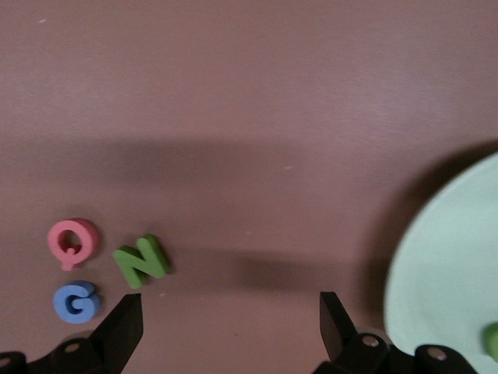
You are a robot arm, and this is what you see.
Q: From the tips of the fingers, how far is it to the pale mint green plate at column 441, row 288?
(A) 0.07 m (B) 0.15 m
A: B
Q: fingers to the pink Q-shaped letter how far
(A) 0.03 m (B) 0.06 m (C) 0.13 m (D) 0.02 m
A: C
